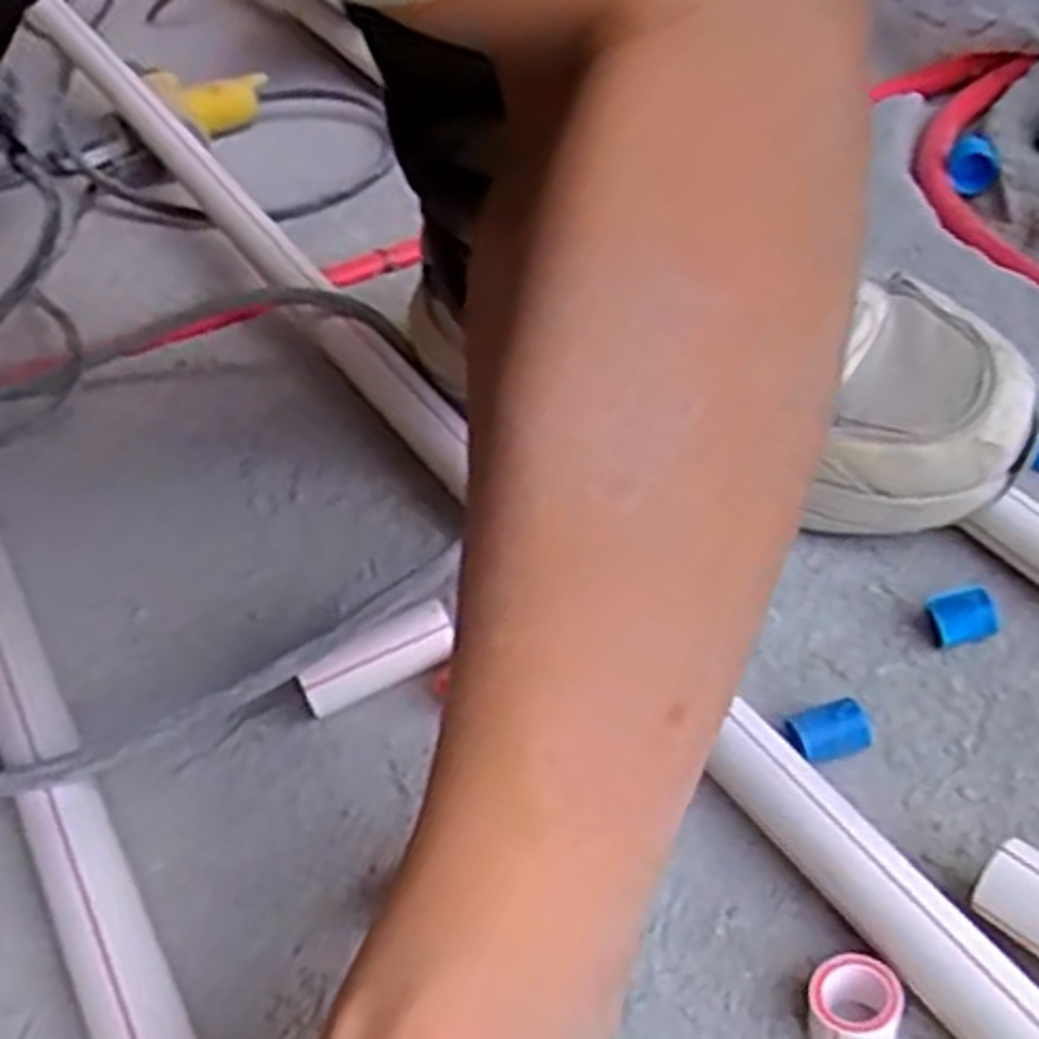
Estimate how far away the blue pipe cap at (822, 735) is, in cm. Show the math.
Endpoints: (789, 742), (868, 717)
Actual size ≈ 2.8 cm
Size in pixels = √((868 - 789)² + (742 - 717)²) = 83 px
Focal length ≈ 1200 px
Distance from the camera = focal length · actual size / size in pixels = 1200 · 2.8 / 83 = 40.5 cm
